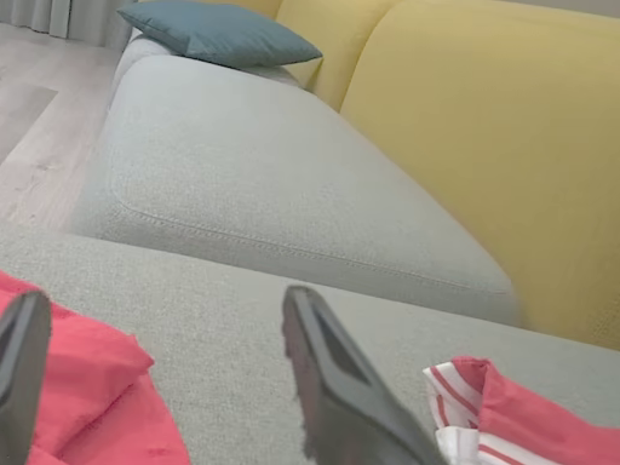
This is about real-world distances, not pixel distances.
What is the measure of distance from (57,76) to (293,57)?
4.044 ft

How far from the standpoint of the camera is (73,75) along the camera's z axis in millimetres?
2569

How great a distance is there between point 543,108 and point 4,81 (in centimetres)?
196.5

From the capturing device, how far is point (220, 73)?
1464 mm

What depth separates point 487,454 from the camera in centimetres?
33.1

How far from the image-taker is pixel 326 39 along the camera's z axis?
1.954 meters

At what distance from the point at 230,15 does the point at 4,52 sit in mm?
1408

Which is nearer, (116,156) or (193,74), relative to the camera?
(116,156)

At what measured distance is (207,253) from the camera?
657 mm

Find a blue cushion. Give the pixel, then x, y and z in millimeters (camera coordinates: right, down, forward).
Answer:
[223,32], at (-247, -576, 1710)

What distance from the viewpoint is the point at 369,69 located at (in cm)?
161.4

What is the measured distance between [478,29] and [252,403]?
1048mm

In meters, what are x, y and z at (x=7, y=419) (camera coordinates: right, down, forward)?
(-0.039, 0.025, 0.070)

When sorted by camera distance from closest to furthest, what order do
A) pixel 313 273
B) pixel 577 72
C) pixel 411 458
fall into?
pixel 411 458 → pixel 313 273 → pixel 577 72

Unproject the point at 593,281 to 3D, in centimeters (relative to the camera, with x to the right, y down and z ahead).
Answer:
(32.7, 5.9, 78.9)

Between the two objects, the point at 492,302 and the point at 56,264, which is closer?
the point at 56,264

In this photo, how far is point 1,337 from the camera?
80mm

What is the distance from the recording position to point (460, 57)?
3.952 feet
